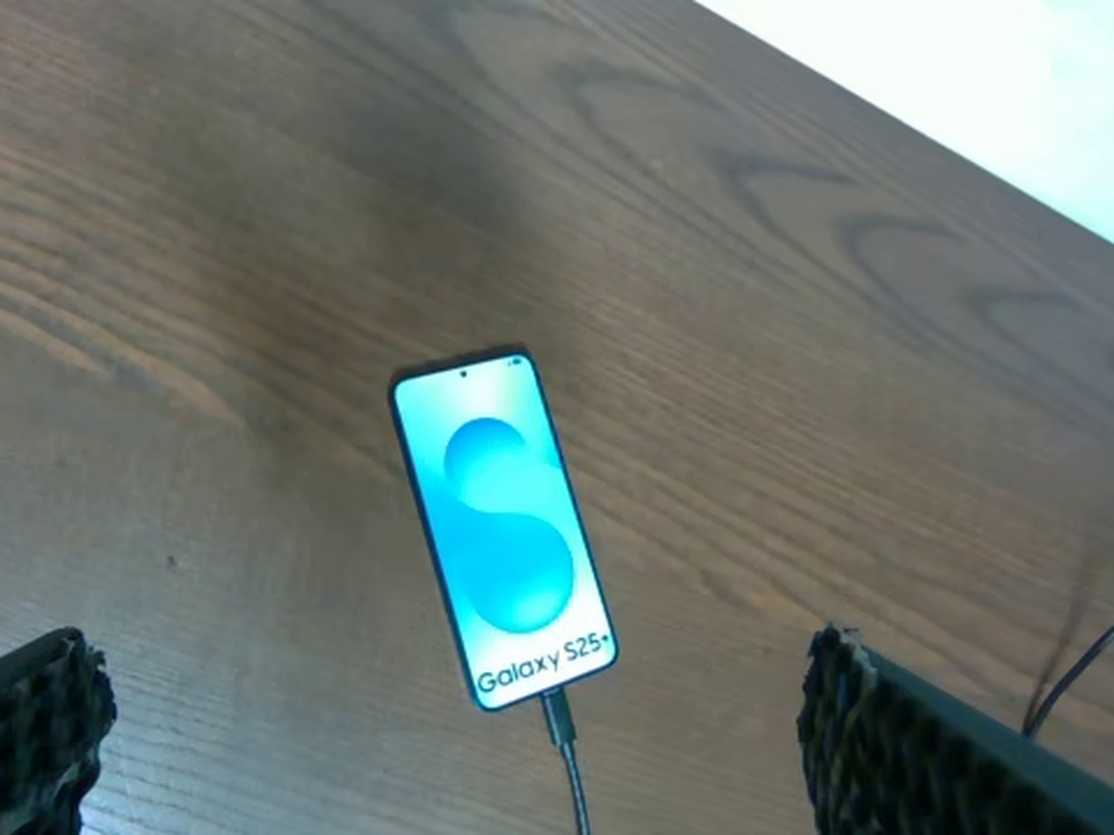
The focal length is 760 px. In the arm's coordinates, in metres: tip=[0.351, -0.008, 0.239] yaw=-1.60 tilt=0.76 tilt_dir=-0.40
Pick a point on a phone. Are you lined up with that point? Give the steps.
Phone: pixel (481, 444)
Where the gripper would land if lowered straight down: (273, 626)
Error right in the image ≈ 0.091 m
Error up in the image ≈ 0.085 m
Image right, in the arm's axes = (cos(yaw), sin(yaw)) = (cos(-1.60), sin(-1.60)) = (-0.029, -1.000)
Image up, in the arm's axes = (-sin(yaw), cos(yaw)) = (1.000, -0.029)
Move = error right × image right + error up × image up = 0.091 × (-0.029, -1.000) + 0.085 × (1.000, -0.029) = (0.082, -0.093) m
Goal = tip + move = (0.351, -0.008) + (0.082, -0.093) = (0.433, -0.101) m
Length of the move = √(0.082² + (-0.093)²) = 0.124 m
Lined up (within 0.02 m)? 0.124 ≥ 0.02, so no
